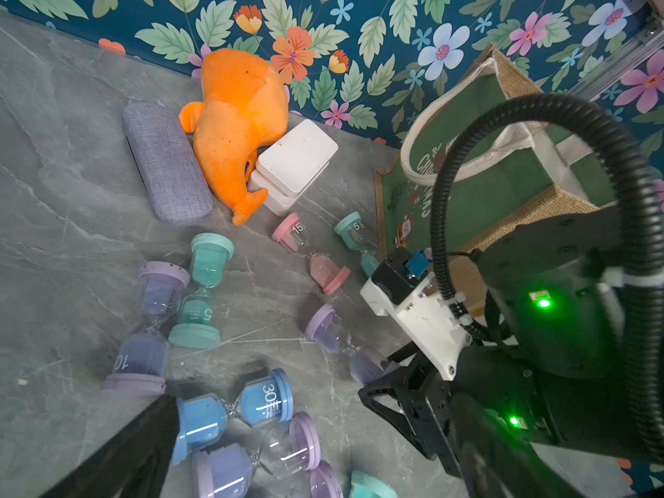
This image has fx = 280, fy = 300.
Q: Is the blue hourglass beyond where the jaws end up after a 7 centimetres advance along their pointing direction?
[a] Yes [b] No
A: a
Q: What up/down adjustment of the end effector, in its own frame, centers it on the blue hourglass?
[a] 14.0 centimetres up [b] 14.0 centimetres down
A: b
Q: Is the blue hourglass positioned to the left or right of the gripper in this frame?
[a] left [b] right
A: a
